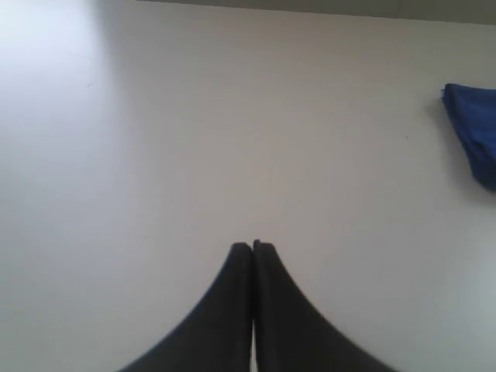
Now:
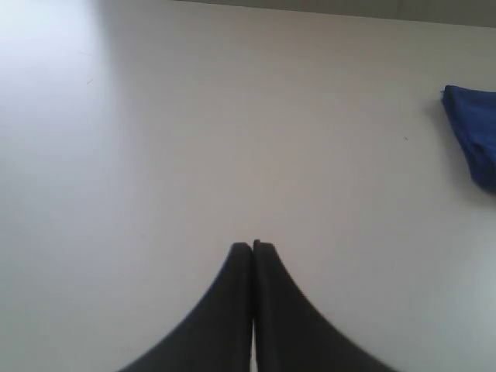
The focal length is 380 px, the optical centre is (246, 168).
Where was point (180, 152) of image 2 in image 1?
[180, 153]
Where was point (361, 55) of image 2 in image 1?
[361, 55]
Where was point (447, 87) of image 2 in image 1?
[447, 85]
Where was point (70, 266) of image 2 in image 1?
[70, 268]
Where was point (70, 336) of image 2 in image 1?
[70, 338]
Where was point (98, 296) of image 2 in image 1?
[98, 298]
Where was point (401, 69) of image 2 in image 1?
[401, 68]
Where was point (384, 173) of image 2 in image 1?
[384, 173]
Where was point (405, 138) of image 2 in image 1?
[405, 137]
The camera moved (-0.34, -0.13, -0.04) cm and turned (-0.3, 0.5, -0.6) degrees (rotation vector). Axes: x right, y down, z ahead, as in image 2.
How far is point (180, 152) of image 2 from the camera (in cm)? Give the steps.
Same point in image 1: (180, 153)
Lens distortion: small
Corrected for the turn = (180, 153) rotated by (0.3, -0.5, 0.6) degrees = (177, 150)
Parallax in x = 177 - 180 = -3 px, too small to triangulate
Depth by eye: about 36.6 cm
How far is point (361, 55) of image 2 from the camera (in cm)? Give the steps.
Same point in image 1: (361, 55)
Lens distortion: small
Corrected for the turn = (361, 55) rotated by (0.3, -0.5, 0.6) degrees = (359, 54)
Parallax in x = 359 - 361 = -2 px, too small to triangulate
Depth by eye: about 56.5 cm
